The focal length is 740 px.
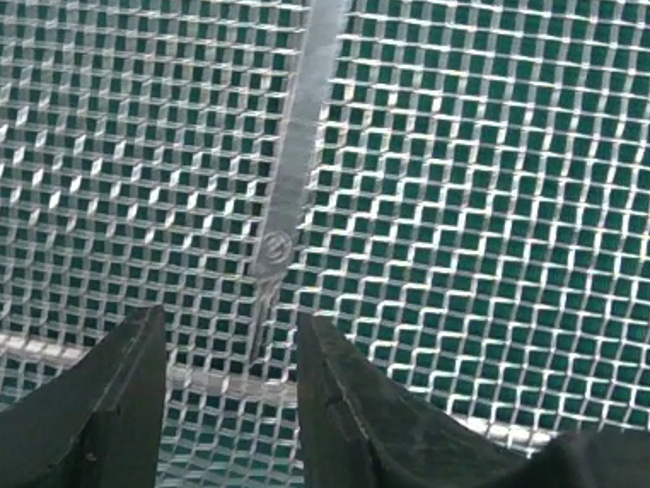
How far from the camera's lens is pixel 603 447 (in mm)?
36

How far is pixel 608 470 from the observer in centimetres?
3.5

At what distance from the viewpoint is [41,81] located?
18.6 cm

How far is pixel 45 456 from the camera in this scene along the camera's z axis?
0.072 metres

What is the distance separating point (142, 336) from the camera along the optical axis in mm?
123

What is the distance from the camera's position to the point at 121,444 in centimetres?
8.9

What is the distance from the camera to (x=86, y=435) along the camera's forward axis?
8.1 centimetres

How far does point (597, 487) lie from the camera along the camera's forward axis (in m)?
0.034

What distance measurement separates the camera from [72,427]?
8.2 cm
